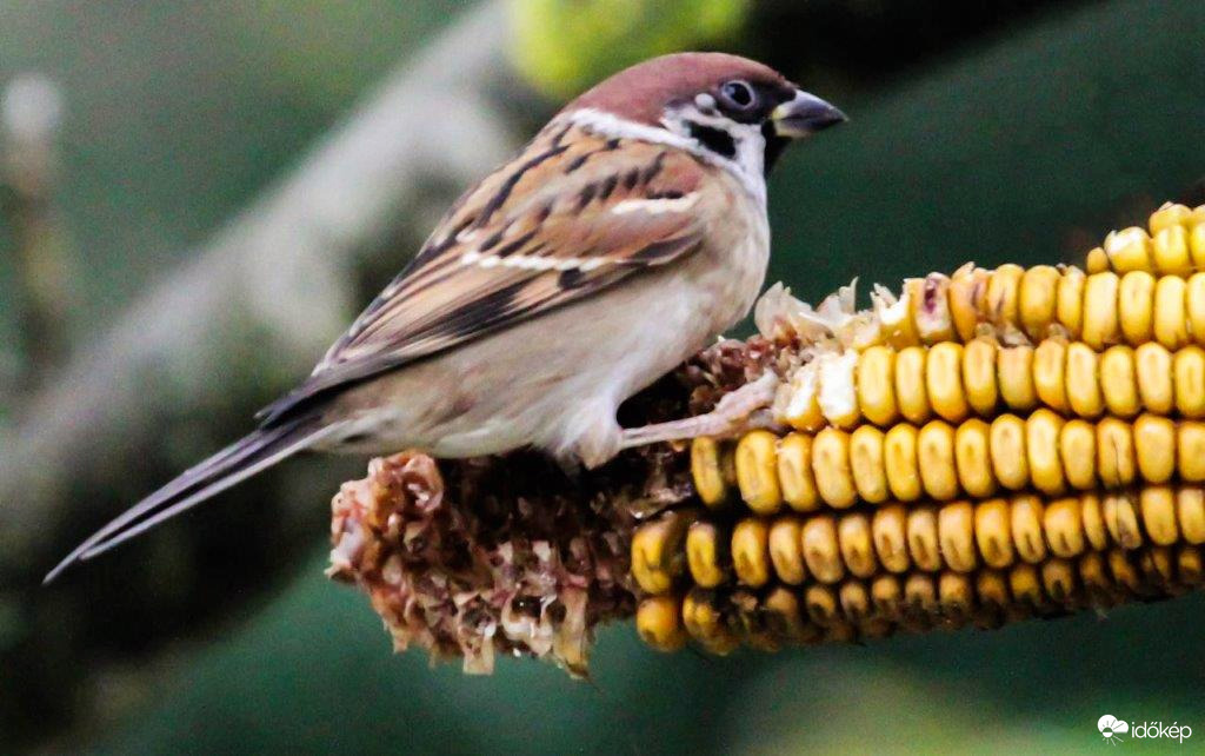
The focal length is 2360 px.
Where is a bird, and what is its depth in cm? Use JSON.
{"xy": [552, 287], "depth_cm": 35.3}
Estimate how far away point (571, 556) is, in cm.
32.0
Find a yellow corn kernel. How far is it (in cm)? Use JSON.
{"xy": [1045, 451], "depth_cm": 28.6}
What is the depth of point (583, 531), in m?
0.32
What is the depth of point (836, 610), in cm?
30.5
